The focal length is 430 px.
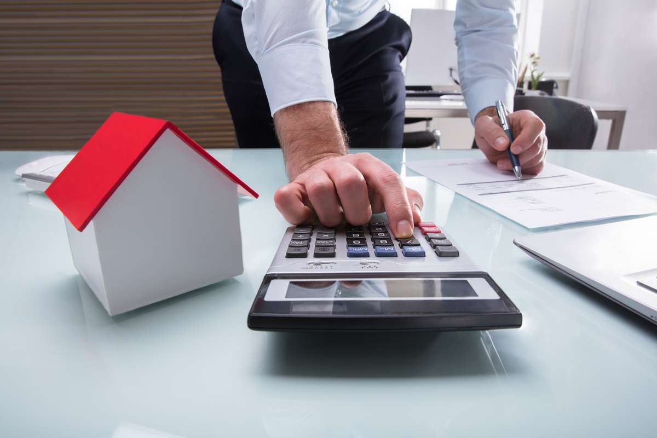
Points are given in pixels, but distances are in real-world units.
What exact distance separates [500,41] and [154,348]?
0.88m

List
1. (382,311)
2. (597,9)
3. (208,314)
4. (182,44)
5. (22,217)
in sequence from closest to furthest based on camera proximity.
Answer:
(382,311) → (208,314) → (22,217) → (182,44) → (597,9)

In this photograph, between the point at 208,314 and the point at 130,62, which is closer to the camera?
the point at 208,314

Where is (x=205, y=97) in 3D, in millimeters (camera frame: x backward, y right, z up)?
(-1999, -571, 563)

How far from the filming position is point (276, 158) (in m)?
0.74

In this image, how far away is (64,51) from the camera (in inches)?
75.2

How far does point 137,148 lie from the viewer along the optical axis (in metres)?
0.25

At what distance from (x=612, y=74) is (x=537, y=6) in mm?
745

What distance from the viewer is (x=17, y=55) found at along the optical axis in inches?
74.9

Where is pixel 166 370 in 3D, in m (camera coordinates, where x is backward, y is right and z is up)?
(-0.21, -0.08, -0.07)

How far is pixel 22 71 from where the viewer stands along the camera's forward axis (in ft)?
6.29

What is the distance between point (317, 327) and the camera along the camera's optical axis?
0.21 meters

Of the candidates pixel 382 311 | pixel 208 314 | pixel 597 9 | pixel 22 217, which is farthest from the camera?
pixel 597 9

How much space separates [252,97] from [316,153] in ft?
1.49

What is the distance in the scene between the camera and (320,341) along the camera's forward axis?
0.75 feet

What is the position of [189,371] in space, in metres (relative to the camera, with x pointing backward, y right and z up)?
(-0.21, -0.07, -0.07)

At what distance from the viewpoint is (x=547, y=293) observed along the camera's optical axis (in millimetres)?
294

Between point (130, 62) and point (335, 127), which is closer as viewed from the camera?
point (335, 127)

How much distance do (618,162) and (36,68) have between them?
222 cm

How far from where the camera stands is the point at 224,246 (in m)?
0.29

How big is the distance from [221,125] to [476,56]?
4.71 feet

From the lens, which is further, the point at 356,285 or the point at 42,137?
the point at 42,137

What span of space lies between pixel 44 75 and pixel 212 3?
0.82 metres
